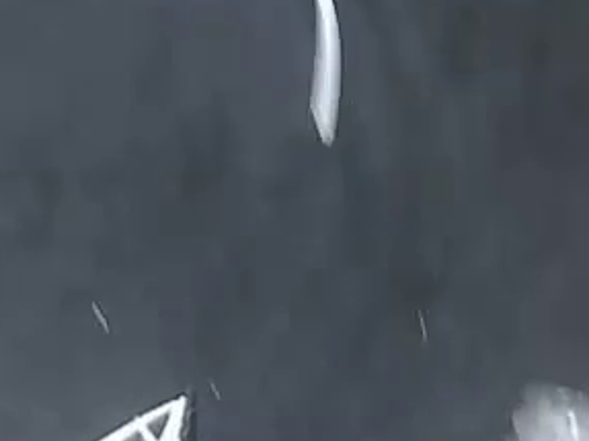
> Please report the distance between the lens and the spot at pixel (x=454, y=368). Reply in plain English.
The spot at pixel (x=454, y=368) sits about 0.213 m away.
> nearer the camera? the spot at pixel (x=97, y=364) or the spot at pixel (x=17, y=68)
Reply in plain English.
It looks like the spot at pixel (x=97, y=364) is nearer.
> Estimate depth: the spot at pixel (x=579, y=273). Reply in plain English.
0.216 m or so.
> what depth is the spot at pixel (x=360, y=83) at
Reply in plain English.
Looks like 0.246 m.
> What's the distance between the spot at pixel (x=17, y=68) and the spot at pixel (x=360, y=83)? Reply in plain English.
I'd say 0.100 m.
